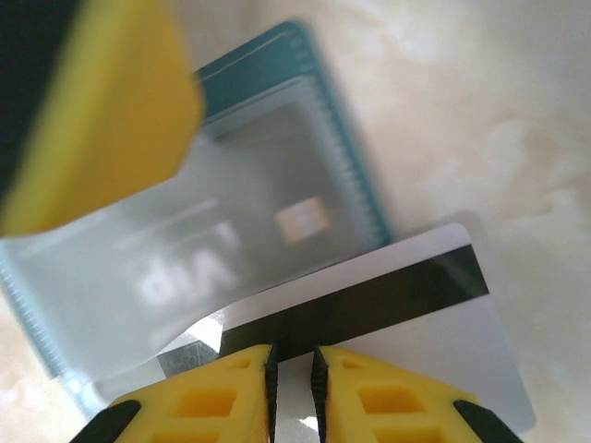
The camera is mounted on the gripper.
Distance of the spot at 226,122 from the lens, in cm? I'd say 9.4 cm.
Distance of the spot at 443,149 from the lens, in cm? I'd say 9.0 cm.
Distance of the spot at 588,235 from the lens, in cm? I'd say 9.0 cm.
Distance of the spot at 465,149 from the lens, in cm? I'd say 9.0 cm.
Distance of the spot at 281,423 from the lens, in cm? I'd say 9.8 cm.
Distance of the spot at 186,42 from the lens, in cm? I'd say 9.2 cm.
